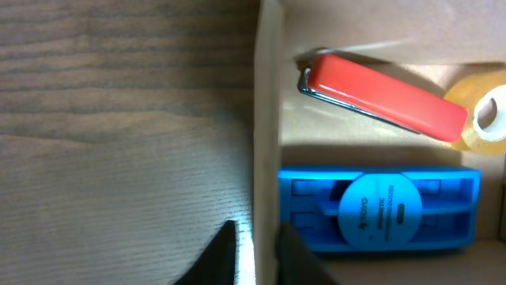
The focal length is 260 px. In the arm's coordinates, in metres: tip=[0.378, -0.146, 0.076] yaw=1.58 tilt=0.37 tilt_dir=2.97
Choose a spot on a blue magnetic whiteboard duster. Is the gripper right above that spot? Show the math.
Blue magnetic whiteboard duster: at (364, 209)
Going straight down, the gripper lands at: (244, 180)
Error right in the image ≈ 0.071 m
Error up in the image ≈ -0.010 m
Image right, in the arm's axes = (cos(yaw), sin(yaw)) = (cos(1.58), sin(1.58)) = (-0.009, 1.000)
Image up, in the arm's axes = (-sin(yaw), cos(yaw)) = (-1.000, -0.009)
Move = error right × image right + error up × image up = 0.071 × (-0.009, 1.000) + (-0.010) × (-1.000, -0.009) = (0.009, 0.071) m
Target = tip + move = (0.378, -0.146) + (0.009, 0.071) = (0.387, -0.075) m
Distance to move = √(0.009² + 0.071²) = 0.072 m
Lined up (within 0.02 m)? 0.072 ≥ 0.02, so no
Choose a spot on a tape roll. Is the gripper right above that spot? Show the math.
Tape roll: at (480, 89)
Going straight down, the gripper lands at: (244, 180)
Error right in the image ≈ 0.143 m
Error up in the image ≈ 0.063 m
Image right, in the arm's axes = (cos(yaw), sin(yaw)) = (cos(1.58), sin(1.58)) = (-0.009, 1.000)
Image up, in the arm's axes = (-sin(yaw), cos(yaw)) = (-1.000, -0.009)
Move = error right × image right + error up × image up = 0.143 × (-0.009, 1.000) + 0.063 × (-1.000, -0.009) = (-0.064, 0.142) m
Target = tip + move = (0.378, -0.146) + (-0.064, 0.142) = (0.314, -0.004) m
Distance to move = √((-0.064)² + 0.142²) = 0.156 m
Lined up (within 0.02 m)? 0.156 ≥ 0.02, so no
